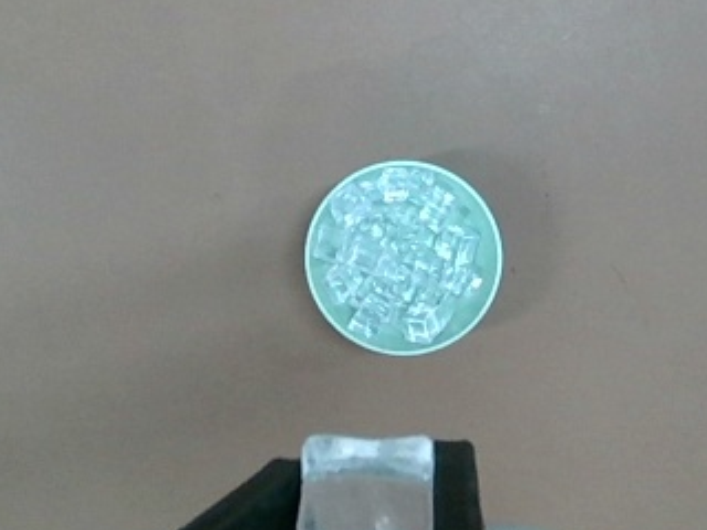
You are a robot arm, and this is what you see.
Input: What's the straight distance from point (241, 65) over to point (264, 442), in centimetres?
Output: My estimate is 28.5 cm.
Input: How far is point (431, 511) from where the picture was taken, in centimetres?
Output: I'd estimate 13.8 cm.
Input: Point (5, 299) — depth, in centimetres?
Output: Its depth is about 67.3 cm.
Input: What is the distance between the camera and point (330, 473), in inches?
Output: Maybe 5.6 in.
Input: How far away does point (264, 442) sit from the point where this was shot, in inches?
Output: Looks like 26.6 in.
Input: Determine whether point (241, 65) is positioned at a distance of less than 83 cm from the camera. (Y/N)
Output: Y
